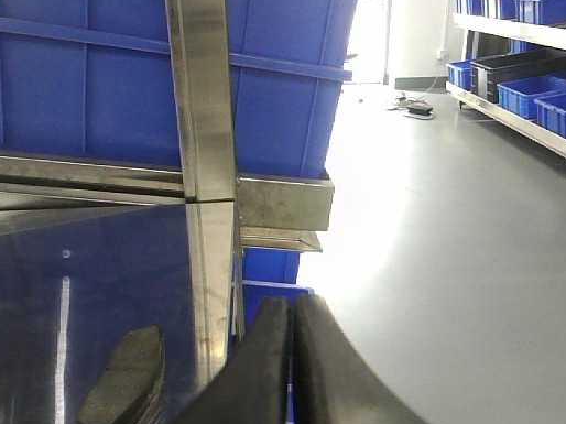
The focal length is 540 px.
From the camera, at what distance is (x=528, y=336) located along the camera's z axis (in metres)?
1.845

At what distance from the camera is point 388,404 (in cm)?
7.6

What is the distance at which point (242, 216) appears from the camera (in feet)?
2.428

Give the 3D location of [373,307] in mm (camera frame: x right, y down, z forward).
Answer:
(336, 355, 2019)

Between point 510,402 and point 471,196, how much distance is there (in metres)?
1.563

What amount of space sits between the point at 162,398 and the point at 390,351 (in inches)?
60.13

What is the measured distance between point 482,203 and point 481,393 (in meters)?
1.457

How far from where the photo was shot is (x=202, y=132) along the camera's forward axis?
25.13 inches

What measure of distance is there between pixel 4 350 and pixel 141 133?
0.379 meters

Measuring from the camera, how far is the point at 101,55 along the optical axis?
2.226 ft

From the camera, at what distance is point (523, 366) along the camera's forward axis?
67.41 inches

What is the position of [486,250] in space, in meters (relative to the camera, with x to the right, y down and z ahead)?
(0.893, 0.170, 2.396)

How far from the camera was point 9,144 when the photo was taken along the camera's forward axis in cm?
71.7

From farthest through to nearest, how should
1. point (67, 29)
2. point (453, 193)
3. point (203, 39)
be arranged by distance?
1. point (453, 193)
2. point (67, 29)
3. point (203, 39)

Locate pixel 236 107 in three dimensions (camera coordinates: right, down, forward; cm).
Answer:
(-6.2, -14.0, 72.6)

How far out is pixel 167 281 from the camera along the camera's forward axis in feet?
1.631

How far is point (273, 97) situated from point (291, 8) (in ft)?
0.374

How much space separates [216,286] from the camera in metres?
0.487

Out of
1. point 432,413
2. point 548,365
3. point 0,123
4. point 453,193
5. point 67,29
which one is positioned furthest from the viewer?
point 453,193

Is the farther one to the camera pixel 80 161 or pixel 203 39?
pixel 80 161

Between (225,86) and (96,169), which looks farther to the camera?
(96,169)

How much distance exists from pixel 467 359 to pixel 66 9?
1.554 meters

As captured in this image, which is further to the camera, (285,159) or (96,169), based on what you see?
(285,159)
